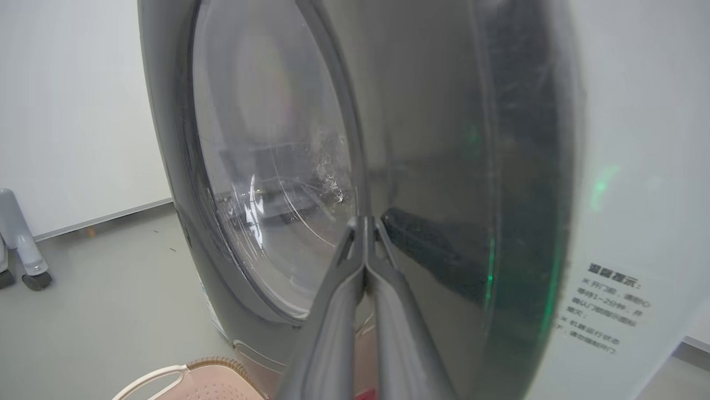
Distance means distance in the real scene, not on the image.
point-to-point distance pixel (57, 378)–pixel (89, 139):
75.1 centimetres
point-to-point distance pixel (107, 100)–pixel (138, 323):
75.8 centimetres
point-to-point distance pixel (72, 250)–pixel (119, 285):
34.1 centimetres
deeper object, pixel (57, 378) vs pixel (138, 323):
pixel (138, 323)
